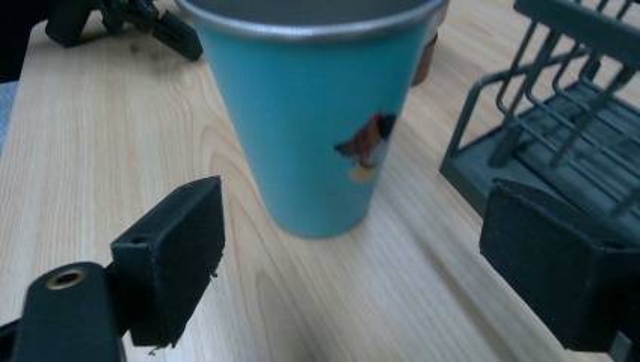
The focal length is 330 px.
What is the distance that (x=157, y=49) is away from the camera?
0.989ft

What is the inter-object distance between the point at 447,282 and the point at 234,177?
129mm

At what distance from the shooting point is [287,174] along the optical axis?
4.92 inches

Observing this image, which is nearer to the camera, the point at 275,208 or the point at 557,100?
the point at 275,208

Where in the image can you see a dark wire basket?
(544,113)

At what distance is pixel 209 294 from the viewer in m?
0.149

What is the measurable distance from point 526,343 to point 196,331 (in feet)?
0.451

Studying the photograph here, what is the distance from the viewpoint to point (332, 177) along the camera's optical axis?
0.409 ft

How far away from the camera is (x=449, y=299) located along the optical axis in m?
0.146

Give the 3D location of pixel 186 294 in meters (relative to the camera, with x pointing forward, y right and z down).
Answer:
(0.073, -0.029, 0.025)

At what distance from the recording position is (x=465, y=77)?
26.5 cm

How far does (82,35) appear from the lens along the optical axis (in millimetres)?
321

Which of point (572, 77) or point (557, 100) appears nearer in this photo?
point (557, 100)

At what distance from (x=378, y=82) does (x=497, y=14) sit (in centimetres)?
33.7

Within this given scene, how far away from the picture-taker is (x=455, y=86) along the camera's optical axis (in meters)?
0.257

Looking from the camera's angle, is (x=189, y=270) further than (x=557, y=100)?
No

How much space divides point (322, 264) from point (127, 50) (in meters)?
0.280

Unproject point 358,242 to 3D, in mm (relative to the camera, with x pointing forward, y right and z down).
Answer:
(166, 20, 31)
